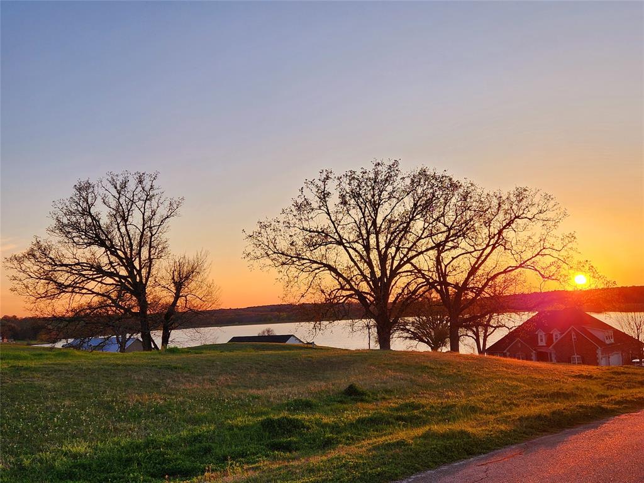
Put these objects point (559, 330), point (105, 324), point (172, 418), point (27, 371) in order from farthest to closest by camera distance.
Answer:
point (559, 330) → point (105, 324) → point (27, 371) → point (172, 418)

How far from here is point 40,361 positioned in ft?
68.7

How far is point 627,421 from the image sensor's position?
1227cm

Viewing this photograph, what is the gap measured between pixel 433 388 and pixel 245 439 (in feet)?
28.8

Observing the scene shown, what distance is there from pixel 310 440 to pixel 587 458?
16.9ft

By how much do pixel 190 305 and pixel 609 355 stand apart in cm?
4803

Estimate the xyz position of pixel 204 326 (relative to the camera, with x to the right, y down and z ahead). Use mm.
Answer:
(-9641, 6953, 44531)

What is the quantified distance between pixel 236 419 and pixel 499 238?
2696 cm

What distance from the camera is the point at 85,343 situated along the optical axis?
41.7m

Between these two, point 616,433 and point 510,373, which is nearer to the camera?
point 616,433

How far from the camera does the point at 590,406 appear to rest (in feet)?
46.6

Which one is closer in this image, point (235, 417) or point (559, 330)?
point (235, 417)

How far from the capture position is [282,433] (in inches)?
459

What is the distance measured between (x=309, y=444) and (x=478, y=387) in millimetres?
9695

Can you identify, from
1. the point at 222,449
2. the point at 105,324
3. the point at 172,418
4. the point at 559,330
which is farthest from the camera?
the point at 559,330

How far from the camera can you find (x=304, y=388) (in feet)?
57.3

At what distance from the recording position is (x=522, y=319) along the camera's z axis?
4544 cm

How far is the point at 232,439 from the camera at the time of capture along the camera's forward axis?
36.9 ft

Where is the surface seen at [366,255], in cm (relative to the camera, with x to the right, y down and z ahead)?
(291, 92, 3509)

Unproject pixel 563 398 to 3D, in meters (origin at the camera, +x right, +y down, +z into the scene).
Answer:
(7.33, 4.76, 16.42)

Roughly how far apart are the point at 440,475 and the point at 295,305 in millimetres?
27204

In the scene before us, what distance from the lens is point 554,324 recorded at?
221ft
